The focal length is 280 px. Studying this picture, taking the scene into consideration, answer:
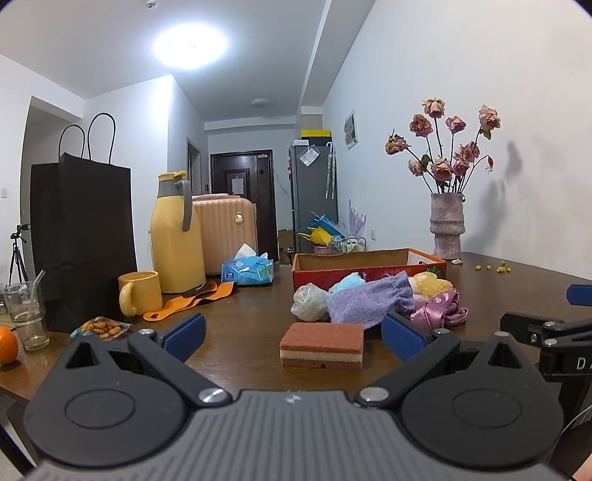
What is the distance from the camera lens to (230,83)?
318.3 centimetres

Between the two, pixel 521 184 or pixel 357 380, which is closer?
pixel 357 380

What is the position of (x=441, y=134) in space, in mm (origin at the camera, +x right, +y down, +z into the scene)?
(719, -557, 1142)

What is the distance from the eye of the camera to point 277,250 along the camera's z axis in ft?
16.992

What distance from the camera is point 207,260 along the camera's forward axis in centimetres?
80.8

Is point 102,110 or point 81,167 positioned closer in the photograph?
point 81,167

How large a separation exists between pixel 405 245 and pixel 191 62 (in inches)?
115.23

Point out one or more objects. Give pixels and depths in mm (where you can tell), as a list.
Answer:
- knitted cloth (370, 303): 380 mm
- cardboard box (370, 273)
- sponge (320, 345): 306 mm
- mug (138, 293): 485 mm

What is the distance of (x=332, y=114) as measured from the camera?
10.766 feet

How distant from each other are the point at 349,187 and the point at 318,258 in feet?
7.492

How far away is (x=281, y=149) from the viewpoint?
4.975 m

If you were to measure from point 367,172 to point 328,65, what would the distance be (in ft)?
4.684

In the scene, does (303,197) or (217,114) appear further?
(217,114)

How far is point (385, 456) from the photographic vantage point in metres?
0.038

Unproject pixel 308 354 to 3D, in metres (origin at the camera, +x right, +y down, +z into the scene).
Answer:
(0.016, 0.126, 0.309)

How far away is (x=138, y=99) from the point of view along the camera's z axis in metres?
2.625

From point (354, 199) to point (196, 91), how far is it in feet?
8.710

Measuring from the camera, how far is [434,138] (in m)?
1.206
